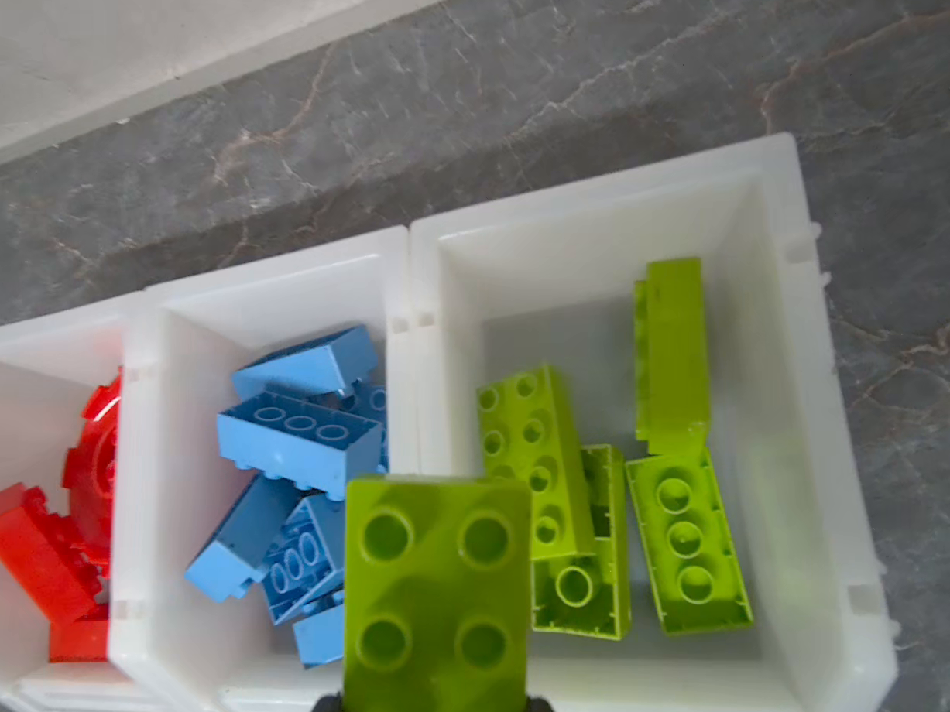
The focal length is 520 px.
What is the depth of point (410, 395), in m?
0.176
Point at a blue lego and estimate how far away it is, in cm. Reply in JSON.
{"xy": [229, 565], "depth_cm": 20.0}
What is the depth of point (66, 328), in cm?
23.6
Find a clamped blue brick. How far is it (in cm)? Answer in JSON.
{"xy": [322, 364], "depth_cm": 22.5}
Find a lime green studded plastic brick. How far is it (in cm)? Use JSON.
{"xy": [436, 535], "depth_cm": 8.1}
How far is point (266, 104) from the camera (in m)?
0.322
